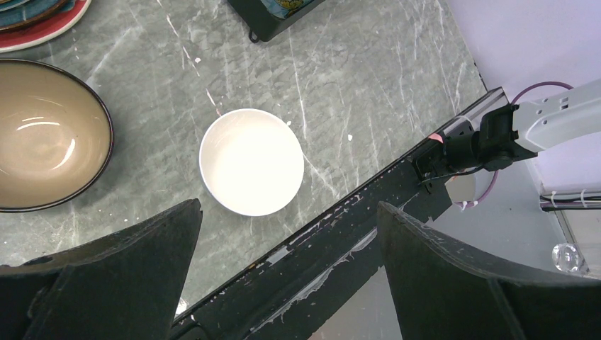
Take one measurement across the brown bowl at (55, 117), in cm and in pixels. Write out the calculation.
Actual span ≈ 11.4 cm
Edges: (56, 68), (56, 204)
Apparent span = 204 − 68 = 136 px
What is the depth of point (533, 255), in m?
0.68
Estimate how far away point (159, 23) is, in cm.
36.7
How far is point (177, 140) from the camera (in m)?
0.36
